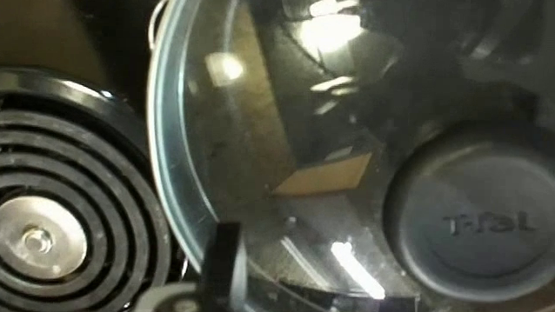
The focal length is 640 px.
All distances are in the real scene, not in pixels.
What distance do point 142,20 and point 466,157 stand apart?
0.201 metres

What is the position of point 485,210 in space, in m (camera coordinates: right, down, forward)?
(0.054, 0.014, 0.162)

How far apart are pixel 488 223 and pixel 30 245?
0.274m

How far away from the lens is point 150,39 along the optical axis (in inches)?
12.43

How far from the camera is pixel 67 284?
1.202 feet

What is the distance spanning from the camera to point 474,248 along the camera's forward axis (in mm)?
165

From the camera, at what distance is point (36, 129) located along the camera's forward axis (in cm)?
33.5

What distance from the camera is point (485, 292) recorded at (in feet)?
0.545

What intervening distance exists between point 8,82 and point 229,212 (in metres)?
0.176

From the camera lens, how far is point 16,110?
330 millimetres

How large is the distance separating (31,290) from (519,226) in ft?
0.977

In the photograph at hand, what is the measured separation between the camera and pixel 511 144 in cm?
15.7

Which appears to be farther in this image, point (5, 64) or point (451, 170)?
point (5, 64)

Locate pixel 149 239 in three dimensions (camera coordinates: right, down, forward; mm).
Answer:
(-70, 46, 352)

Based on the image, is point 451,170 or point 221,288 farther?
point 451,170

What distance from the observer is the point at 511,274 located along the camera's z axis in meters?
0.164

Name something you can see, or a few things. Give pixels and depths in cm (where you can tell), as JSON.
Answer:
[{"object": "round black knob", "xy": [489, 213], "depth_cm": 16.2}, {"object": "glass lid", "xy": [523, 43]}]

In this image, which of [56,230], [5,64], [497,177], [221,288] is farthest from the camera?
[56,230]
